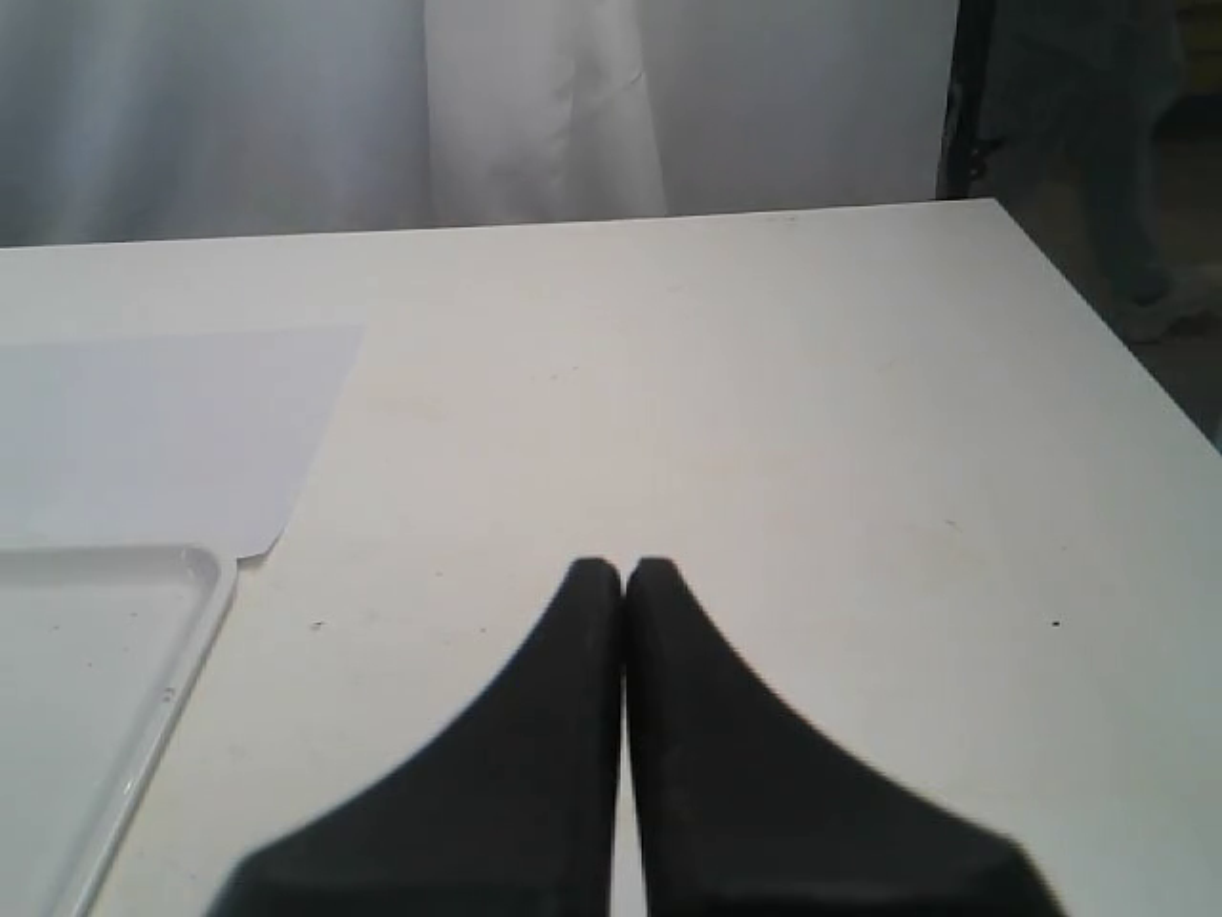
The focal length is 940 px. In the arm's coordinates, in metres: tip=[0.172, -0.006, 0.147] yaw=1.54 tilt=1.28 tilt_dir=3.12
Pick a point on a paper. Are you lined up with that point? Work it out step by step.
Paper: at (155, 432)
Spot straight below the gripper: below the picture
Gap right in the picture ≈ -0.235 m
Gap up in the picture ≈ 0.305 m
Picture right, in the arm's axes = (cos(yaw), sin(yaw)) = (cos(1.54), sin(1.54)) = (0.031, 1.000)
Picture up, in the arm's axes = (-sin(yaw), cos(yaw)) = (-1.000, 0.031)
Move = gap right × picture right + gap up × picture up = -0.235 × (0.031, 1.000) + 0.305 × (-1.000, 0.031) = (-0.312, -0.226) m
New position = tip + move = (0.172, -0.006) + (-0.312, -0.226) = (-0.140, -0.232) m
Length of the move = √((-0.312)² + (-0.226)²) = 0.385 m
Lined up (within 0.02 m)? 0.385 ≥ 0.02, so no
